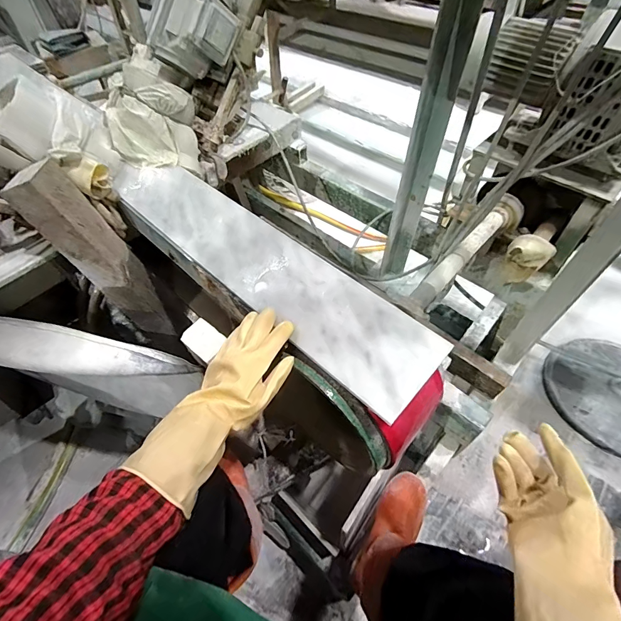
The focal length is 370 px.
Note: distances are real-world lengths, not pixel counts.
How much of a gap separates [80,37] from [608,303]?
8.144 feet

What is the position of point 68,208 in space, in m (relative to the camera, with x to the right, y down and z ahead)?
(-0.452, -0.191, 0.642)

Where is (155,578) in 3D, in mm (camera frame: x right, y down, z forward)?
(-151, 257, 364)

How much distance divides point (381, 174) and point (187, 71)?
1.371 m

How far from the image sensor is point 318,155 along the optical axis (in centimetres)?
194.3

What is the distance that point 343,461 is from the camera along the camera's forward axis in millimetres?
686

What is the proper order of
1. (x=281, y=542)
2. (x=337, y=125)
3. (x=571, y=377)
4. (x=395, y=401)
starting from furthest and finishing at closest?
(x=337, y=125) → (x=571, y=377) → (x=281, y=542) → (x=395, y=401)

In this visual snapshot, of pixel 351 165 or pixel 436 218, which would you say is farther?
pixel 351 165

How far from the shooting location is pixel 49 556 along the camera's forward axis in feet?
0.871

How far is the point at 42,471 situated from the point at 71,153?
0.947 meters

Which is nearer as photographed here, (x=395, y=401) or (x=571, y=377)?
(x=395, y=401)

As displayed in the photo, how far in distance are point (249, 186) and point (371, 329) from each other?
133.1 centimetres

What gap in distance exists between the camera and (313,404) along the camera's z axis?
0.722 meters

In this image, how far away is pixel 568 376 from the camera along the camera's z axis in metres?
1.328

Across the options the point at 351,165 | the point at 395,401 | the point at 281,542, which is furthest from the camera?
the point at 351,165

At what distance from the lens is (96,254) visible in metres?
0.704

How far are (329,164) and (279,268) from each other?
5.025ft

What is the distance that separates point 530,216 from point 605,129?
23.8 centimetres

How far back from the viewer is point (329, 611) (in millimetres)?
980

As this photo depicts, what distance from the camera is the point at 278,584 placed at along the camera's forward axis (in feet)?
3.292

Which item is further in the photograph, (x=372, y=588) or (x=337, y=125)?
(x=337, y=125)

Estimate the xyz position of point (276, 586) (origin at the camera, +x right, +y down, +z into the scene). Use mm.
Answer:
(-92, 708, 1001)

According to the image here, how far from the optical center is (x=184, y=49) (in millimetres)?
731
